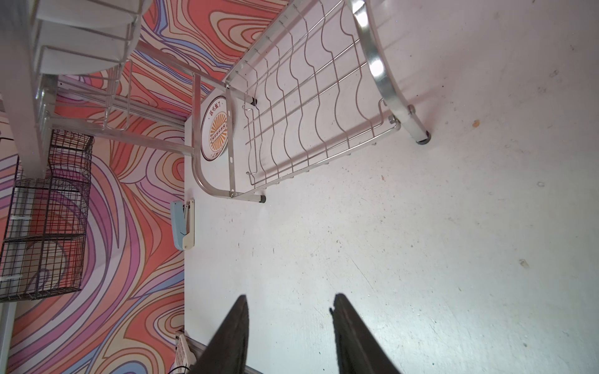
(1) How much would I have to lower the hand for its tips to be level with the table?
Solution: The tips are 227 mm up.
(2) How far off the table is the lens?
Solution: It's 300 mm up.
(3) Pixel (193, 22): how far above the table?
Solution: It's 120 mm up.
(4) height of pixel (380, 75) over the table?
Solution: Its height is 134 mm.
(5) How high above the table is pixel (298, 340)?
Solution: Its height is 0 mm.
